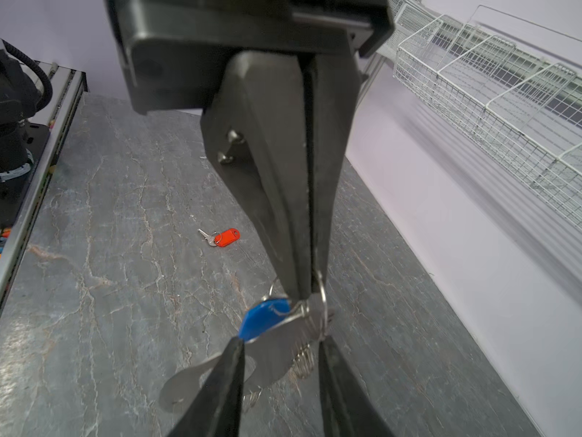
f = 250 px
- forward gap from the gripper tips along the gripper's axis to the orange-red tag at x=229, y=235: 290 millimeters.
- the blue tag at x=268, y=313 sideways distance from gripper: Left: 4 millimeters.
- the blue tag at x=268, y=313 vertical offset from gripper line, tool frame: Up: 1 millimeter.
- TCP lateral offset to the orange-red tag at x=229, y=235: Left: 81 millimeters.
- the blue tag at x=268, y=313 forward distance from tips along the gripper's axis: 16 millimeters.
